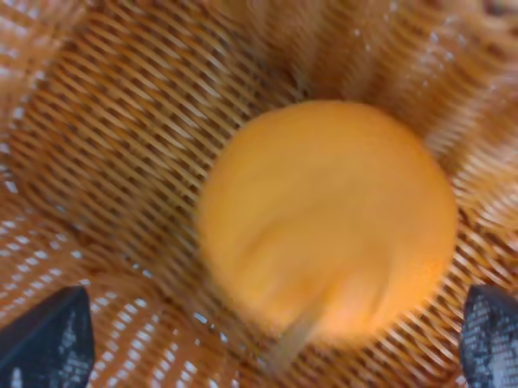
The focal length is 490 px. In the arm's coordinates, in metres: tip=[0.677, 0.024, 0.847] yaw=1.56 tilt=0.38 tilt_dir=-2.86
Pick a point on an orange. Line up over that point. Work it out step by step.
Orange: at (328, 213)
Where the gripper would land: (284, 251)
Offset right in the image ~ 0.016 m
Offset up in the image ~ 0.022 m
Image right, in the arm's axes = (cos(yaw), sin(yaw)) = (cos(1.56), sin(1.56)) = (0.011, 1.000)
Image up, in the arm's axes = (-sin(yaw), cos(yaw)) = (-1.000, 0.011)
Move = offset right * image right + offset up * image up = 0.016 * (0.011, 1.000) + 0.022 * (-1.000, 0.011) = (-0.022, 0.016) m
Goal = tip + move = (0.677, 0.024) + (-0.022, 0.016) = (0.655, 0.040) m
Length of the move = sqrt((-0.022)**2 + 0.016**2) = 0.027 m
Lined up before moving (within 0.02 m)? 0.027 >= 0.02, so no
